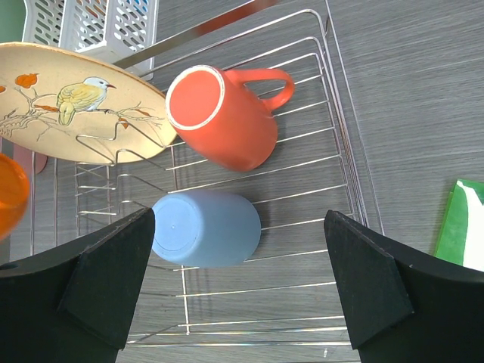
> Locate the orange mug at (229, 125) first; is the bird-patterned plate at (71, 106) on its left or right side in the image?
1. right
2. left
2
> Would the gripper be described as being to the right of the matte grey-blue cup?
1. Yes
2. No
1
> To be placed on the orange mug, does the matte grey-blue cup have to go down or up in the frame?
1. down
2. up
2
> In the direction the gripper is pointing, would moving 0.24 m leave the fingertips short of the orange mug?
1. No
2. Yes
1
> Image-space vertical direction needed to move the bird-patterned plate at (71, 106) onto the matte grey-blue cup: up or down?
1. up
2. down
2
